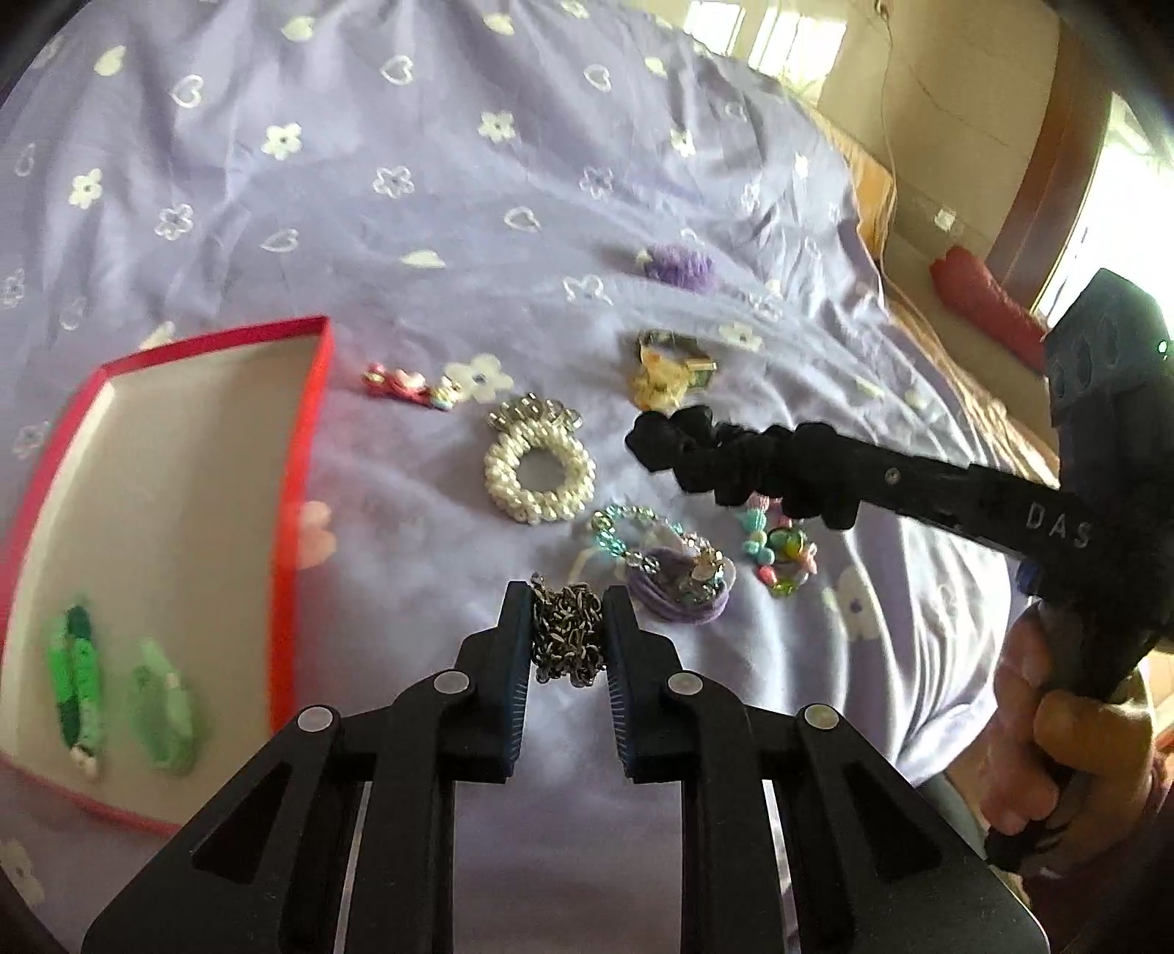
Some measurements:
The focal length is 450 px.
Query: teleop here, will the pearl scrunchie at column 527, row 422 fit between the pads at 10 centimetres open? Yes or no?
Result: Yes.
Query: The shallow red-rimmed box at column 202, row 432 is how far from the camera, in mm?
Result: 207 millimetres.
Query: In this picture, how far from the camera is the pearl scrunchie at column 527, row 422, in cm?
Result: 24.6 centimetres.
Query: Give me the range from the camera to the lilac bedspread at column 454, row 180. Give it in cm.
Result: 40.7 centimetres.
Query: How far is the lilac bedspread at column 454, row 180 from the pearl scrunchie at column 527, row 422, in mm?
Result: 353 millimetres.
